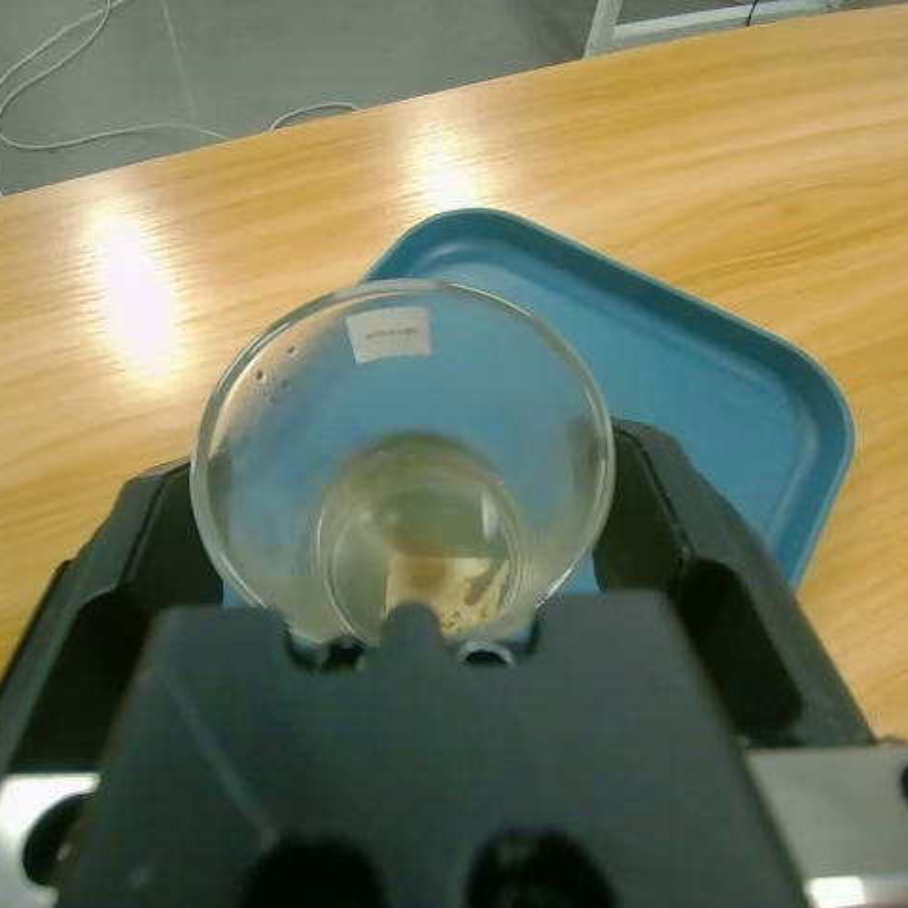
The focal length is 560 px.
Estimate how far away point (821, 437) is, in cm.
18.4
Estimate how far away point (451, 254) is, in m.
0.22
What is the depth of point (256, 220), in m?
0.23
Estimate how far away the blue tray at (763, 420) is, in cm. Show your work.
Actual size ≈ 16.4 cm
Edges: (447, 214), (835, 494)
Size in the image = √((835 - 447)² + (494 - 214)²) = 478 px
Depth = focal length × actual size / size in the image = 560 × 16.4 / 478 = 19.2 cm
